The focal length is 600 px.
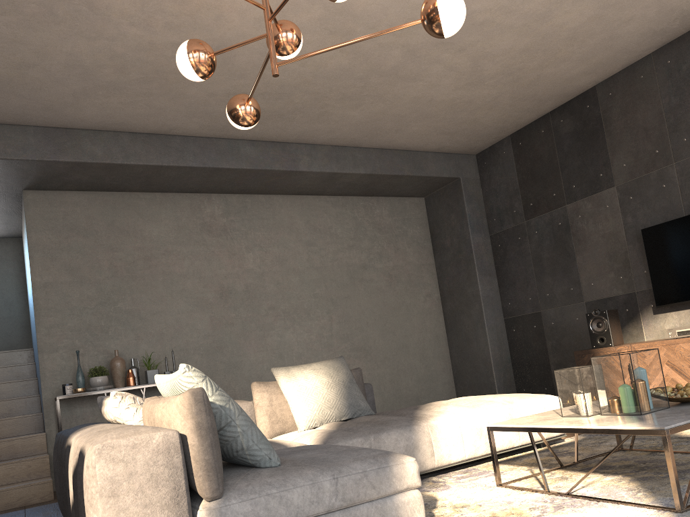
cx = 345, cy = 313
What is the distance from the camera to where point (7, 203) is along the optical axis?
5788mm

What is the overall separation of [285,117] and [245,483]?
13.9ft

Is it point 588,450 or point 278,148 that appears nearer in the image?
point 588,450

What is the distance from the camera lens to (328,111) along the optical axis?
548 centimetres

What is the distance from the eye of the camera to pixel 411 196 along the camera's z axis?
7622mm

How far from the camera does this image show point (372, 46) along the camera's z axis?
14.7 feet

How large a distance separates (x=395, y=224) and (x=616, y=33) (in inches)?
129

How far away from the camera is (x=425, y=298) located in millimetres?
7499

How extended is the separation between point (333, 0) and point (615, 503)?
2.59 meters

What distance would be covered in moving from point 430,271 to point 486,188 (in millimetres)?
1233

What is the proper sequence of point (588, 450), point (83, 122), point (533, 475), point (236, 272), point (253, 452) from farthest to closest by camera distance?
point (236, 272), point (83, 122), point (588, 450), point (533, 475), point (253, 452)

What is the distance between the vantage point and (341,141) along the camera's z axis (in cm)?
624

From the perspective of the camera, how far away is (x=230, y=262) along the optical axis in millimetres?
6344

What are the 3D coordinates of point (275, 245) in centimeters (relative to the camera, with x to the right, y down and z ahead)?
(-77, -75, 663)

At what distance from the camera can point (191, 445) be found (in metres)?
1.87

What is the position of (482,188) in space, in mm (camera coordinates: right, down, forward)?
(1669, -1506, 7209)

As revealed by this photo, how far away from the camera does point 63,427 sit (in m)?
5.36

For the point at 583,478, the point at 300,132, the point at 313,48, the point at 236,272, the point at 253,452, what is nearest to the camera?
the point at 253,452

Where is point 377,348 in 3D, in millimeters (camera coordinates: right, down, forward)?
(379, 419, 7047)

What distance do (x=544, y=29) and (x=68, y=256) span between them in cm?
458

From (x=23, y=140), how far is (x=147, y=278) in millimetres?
1631

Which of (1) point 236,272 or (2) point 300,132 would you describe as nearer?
(2) point 300,132

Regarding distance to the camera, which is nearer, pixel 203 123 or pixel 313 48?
pixel 313 48
